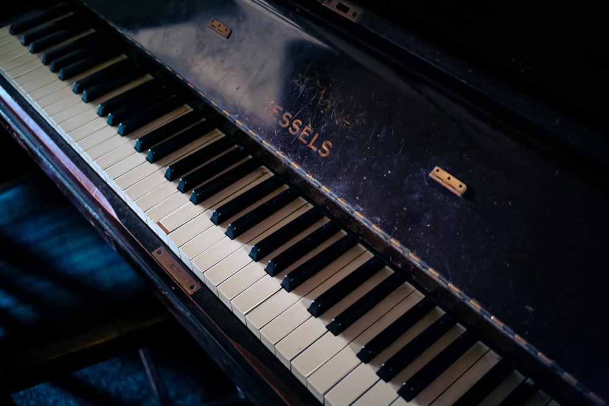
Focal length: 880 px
By what amount is the point at column 155, row 152 deeper than the black piano key at column 415, row 347? Measure in cm. No need to be exact. Around 15 cm, I think.
Distance of the worn piano key at column 274, row 284 from camera < 100 cm? Yes.
Quick one: depth of the gold lettering on piano at column 299, row 129? Measure in cm. No need to be exact. 88 cm, roughly.
How much distance lies between the point at column 66, row 286 and the point at column 183, row 296, point to point? Measure in cm. No need to be exact. roughly 23 cm
The point at column 66, row 286 or the small gold plate at column 176, row 270: which one is farther away from the camera? Looks like the point at column 66, row 286.
